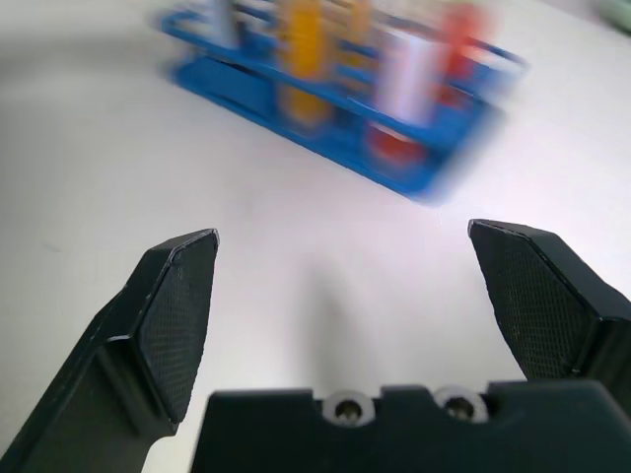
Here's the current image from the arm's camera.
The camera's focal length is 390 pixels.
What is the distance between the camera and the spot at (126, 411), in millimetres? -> Its depth is about 63 mm.
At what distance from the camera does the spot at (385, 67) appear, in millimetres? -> 196 mm, roughly.
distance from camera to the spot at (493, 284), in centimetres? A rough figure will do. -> 9 cm or so.
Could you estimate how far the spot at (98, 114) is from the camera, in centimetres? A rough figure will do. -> The depth is 28 cm.
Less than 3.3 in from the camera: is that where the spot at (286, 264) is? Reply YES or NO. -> NO
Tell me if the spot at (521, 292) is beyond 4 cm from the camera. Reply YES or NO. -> YES
